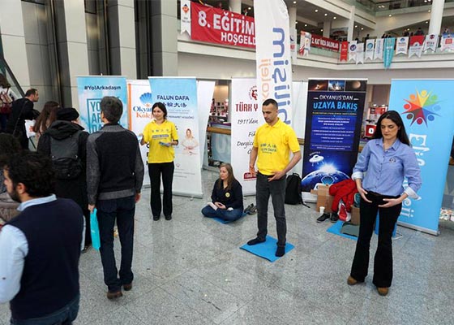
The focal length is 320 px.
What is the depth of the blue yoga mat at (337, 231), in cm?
399.1
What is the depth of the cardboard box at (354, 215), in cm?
407.6
